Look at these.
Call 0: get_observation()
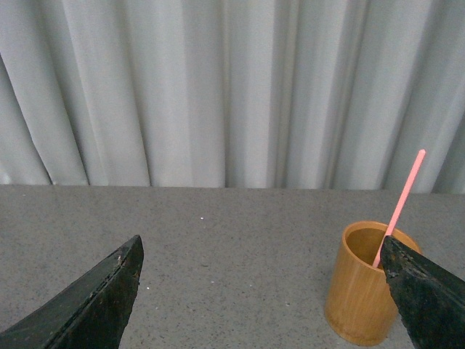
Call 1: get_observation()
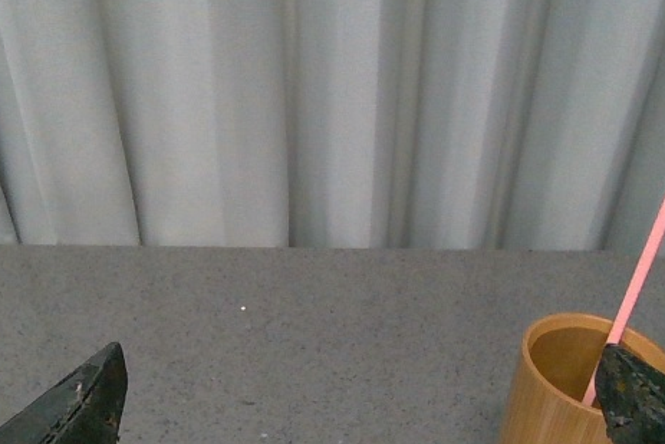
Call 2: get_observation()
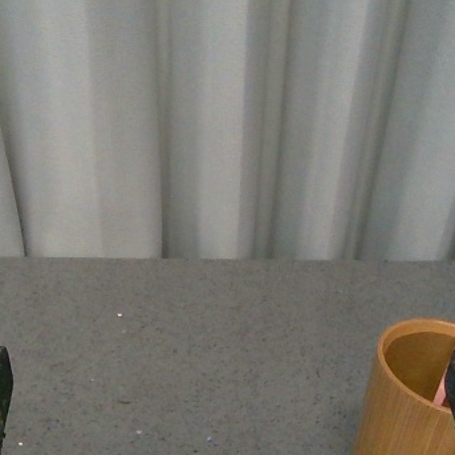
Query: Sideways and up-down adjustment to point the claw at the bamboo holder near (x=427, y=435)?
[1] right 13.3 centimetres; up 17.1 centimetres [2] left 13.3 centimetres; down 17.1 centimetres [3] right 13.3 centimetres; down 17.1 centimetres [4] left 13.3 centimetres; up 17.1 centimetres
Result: [3] right 13.3 centimetres; down 17.1 centimetres
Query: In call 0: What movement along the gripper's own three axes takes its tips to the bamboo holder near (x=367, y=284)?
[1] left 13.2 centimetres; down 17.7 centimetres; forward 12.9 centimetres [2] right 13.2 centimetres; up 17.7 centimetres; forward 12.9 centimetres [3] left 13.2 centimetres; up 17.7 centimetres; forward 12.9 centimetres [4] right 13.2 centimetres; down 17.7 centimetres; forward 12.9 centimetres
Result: [4] right 13.2 centimetres; down 17.7 centimetres; forward 12.9 centimetres
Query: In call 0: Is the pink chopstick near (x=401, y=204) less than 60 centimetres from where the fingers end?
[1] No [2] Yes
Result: [2] Yes
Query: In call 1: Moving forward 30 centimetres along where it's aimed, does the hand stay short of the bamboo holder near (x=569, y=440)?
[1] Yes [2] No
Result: [2] No
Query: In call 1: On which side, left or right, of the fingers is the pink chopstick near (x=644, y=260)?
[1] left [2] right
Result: [2] right
